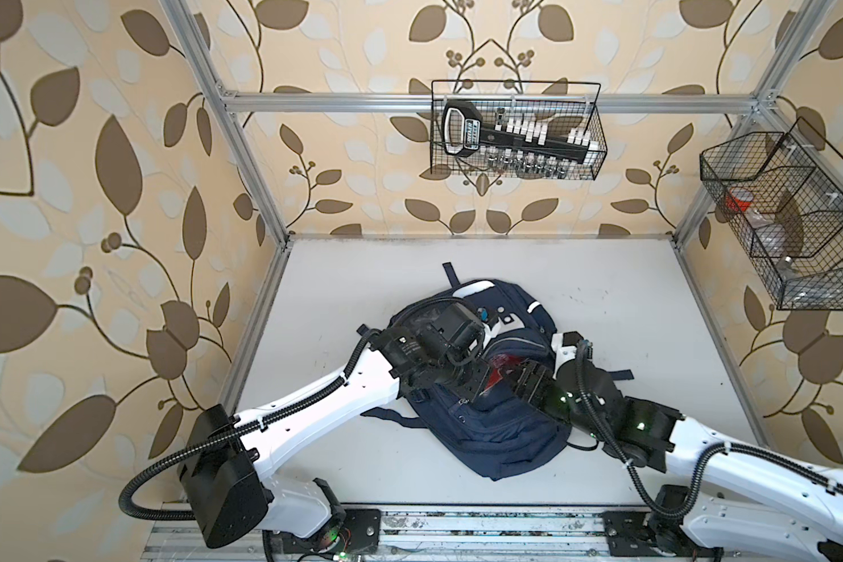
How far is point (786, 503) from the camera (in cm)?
45.5
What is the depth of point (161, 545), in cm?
74.1
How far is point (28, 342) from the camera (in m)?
0.542
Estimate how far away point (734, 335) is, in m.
1.054
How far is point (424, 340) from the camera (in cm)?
59.6
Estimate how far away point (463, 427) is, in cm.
78.6
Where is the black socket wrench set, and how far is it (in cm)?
(499, 139), 86.5 cm
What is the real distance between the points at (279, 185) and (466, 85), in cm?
57.6
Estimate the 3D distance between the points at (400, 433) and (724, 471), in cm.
58.2
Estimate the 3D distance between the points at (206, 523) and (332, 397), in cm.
16.7
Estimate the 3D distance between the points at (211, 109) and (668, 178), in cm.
112.2
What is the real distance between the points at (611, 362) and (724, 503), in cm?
39.3
